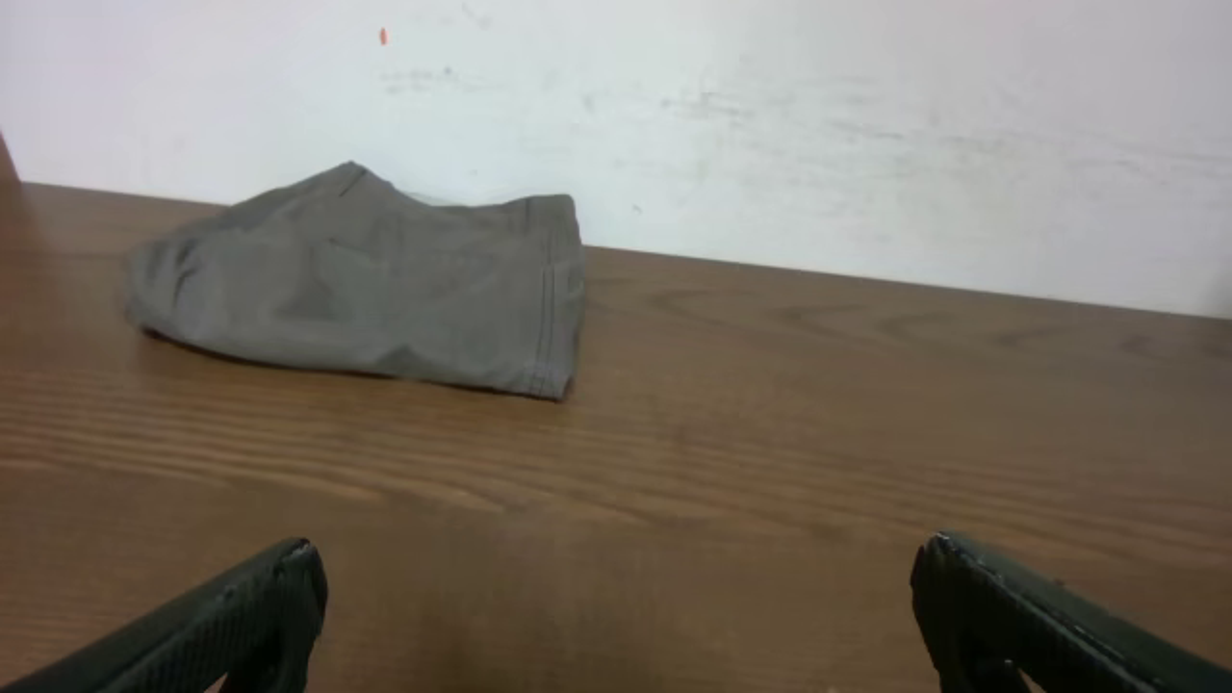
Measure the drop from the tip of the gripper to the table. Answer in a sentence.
I'd estimate 163mm.
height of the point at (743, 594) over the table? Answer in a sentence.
Its height is 0mm.
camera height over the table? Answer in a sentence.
It's 242mm up.
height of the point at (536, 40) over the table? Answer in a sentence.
Its height is 177mm.
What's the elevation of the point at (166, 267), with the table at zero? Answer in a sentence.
Its height is 44mm.
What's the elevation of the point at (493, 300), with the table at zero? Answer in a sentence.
Its height is 29mm.
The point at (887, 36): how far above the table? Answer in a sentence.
It's 218mm up.
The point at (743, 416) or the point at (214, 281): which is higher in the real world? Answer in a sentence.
The point at (214, 281) is higher.
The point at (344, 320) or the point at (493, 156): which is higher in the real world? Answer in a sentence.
The point at (493, 156) is higher.
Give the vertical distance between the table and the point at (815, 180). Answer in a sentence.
It's 94mm up.
